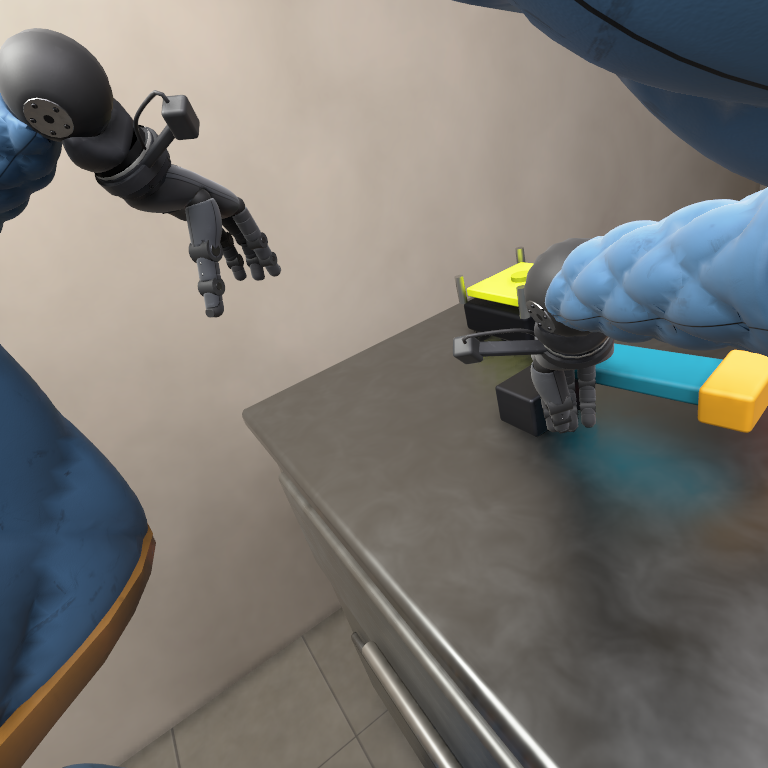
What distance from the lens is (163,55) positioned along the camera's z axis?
895 millimetres

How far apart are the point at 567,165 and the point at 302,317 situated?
37.63 inches

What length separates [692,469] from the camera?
489 mm

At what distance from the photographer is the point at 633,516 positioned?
1.503 ft

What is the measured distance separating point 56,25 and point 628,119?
154.5cm

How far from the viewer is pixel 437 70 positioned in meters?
1.18

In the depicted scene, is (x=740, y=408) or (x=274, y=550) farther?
(x=274, y=550)

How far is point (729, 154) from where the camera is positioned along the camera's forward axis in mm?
73

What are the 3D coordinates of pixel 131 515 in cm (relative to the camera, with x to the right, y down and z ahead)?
(-12.0, 6.3, 23.3)

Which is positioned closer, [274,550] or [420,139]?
[420,139]

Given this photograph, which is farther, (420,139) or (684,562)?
(420,139)

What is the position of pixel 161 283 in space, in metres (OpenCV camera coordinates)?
(-0.456, -0.206, 1.002)

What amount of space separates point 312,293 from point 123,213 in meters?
0.42

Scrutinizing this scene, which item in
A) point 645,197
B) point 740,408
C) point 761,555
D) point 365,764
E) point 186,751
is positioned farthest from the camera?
point 645,197

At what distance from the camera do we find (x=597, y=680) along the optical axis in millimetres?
345

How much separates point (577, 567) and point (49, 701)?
38.3 cm

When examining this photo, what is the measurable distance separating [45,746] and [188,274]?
1164 millimetres

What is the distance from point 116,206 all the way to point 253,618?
1.09 metres

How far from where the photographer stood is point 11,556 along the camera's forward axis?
6.86 inches

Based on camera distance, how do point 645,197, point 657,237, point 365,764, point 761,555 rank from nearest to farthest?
point 657,237
point 761,555
point 365,764
point 645,197

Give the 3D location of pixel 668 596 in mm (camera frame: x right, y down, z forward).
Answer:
(224, 167, 384)

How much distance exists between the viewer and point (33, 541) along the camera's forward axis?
0.18 m

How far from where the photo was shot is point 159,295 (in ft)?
3.30
